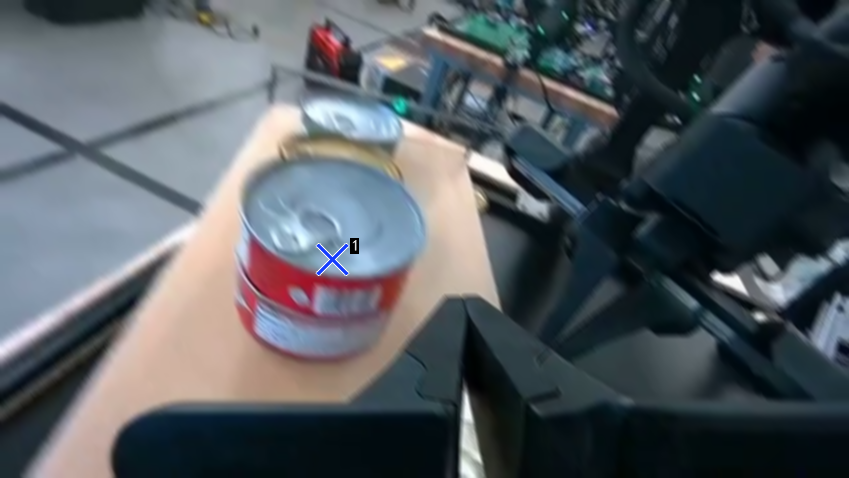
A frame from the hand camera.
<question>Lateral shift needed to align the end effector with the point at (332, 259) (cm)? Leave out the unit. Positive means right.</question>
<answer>-5.0</answer>
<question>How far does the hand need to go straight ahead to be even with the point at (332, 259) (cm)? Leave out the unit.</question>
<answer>7.1</answer>
